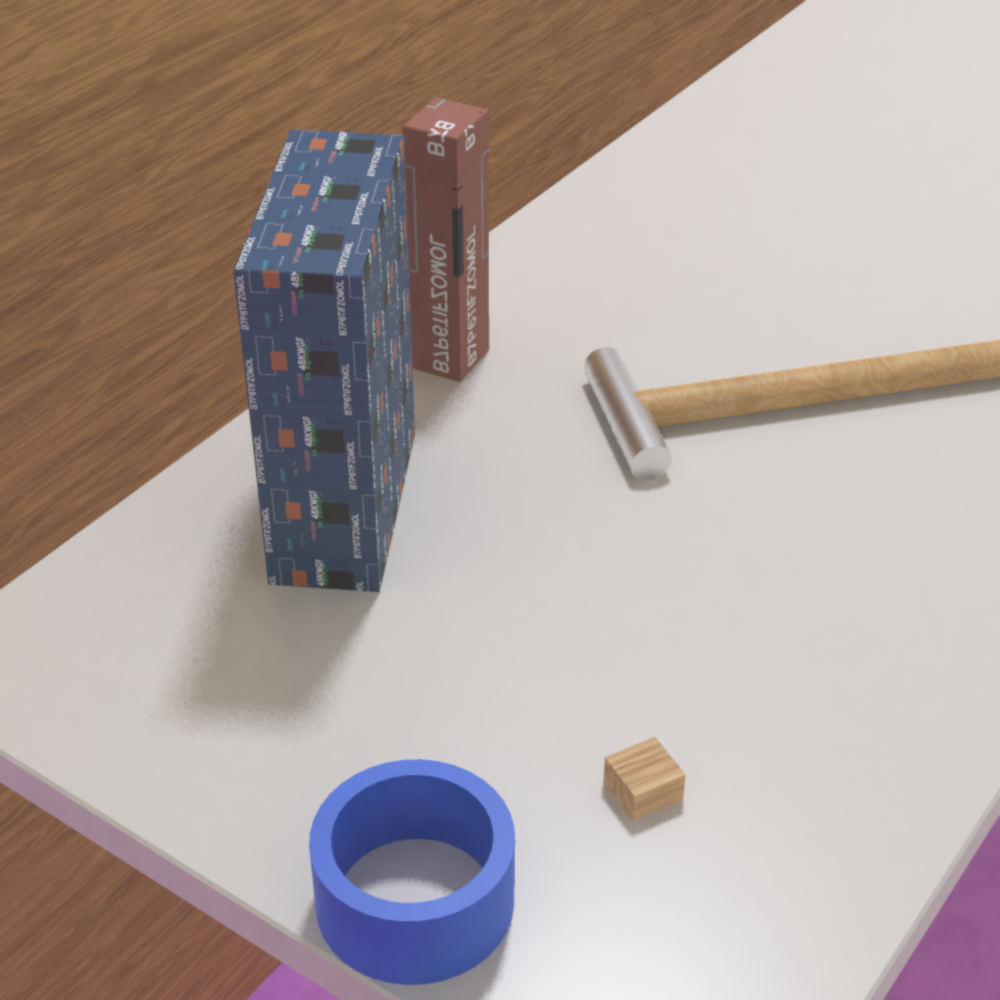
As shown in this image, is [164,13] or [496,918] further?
[164,13]

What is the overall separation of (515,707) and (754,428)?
0.294 m

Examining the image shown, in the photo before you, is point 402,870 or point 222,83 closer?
point 402,870

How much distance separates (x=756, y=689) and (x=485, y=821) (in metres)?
0.197

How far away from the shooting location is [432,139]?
1.073 metres

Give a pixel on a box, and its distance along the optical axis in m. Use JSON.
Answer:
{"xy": [329, 357], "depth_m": 0.917}

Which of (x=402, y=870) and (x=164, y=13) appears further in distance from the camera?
(x=164, y=13)

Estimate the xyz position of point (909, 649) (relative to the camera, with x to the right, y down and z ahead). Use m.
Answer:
(0.230, 0.084, 0.986)

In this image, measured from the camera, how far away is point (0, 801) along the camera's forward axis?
142.8 centimetres

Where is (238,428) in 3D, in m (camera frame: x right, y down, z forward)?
(-0.170, -0.046, 1.142)

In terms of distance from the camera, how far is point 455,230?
110.6 centimetres

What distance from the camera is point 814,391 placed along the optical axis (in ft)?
3.759

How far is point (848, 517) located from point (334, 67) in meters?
0.615

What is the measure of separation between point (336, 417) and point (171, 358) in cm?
49.2

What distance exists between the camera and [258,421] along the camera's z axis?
0.949 meters

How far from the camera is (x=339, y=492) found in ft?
3.199

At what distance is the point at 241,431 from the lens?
1.139m

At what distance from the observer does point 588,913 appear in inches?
33.34
